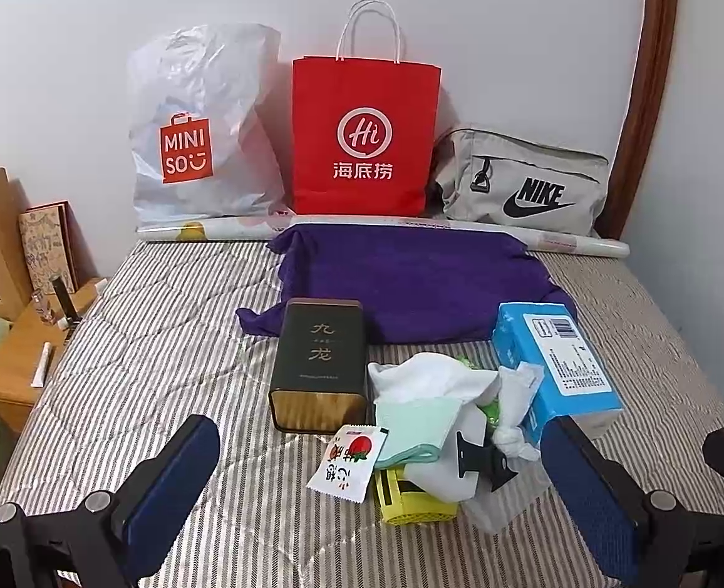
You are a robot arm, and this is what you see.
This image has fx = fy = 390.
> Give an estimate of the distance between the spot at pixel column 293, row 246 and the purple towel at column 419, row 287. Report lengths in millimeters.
176 mm
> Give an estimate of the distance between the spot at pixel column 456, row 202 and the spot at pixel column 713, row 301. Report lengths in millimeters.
543 mm
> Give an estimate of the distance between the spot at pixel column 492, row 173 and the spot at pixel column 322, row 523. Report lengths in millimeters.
571 mm
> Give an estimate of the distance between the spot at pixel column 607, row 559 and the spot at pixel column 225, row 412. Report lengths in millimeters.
338 mm
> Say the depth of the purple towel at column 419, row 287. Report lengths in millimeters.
507 mm
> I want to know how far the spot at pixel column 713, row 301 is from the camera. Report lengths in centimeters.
50.0 cm
